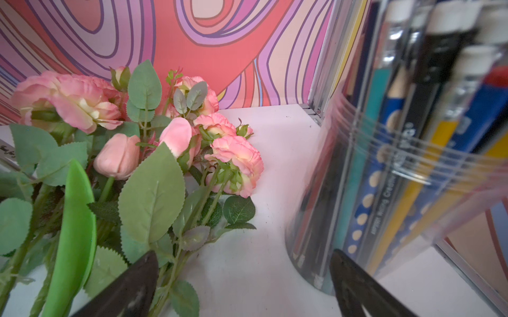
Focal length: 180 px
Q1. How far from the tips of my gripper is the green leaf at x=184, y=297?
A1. 8.6 cm

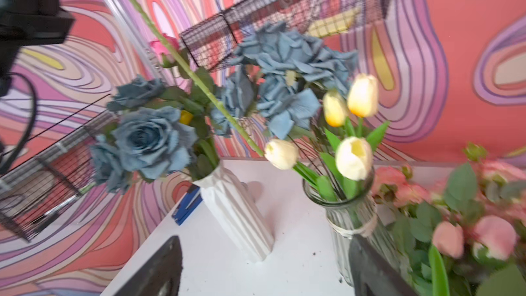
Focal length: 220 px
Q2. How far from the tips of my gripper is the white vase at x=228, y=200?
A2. 34.7 cm

